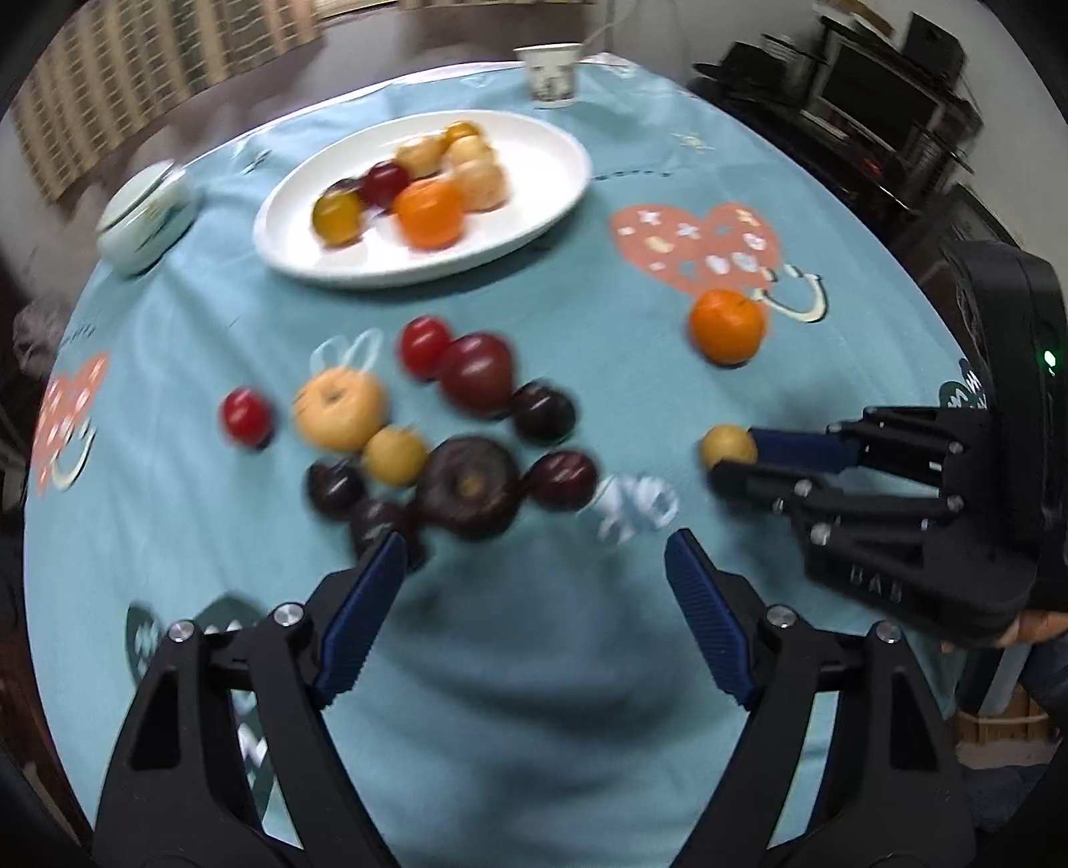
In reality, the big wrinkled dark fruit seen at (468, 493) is 4.2 centimetres wide.
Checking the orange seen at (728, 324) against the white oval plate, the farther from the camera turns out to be the white oval plate.
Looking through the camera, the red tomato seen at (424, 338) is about 19.0 centimetres away.
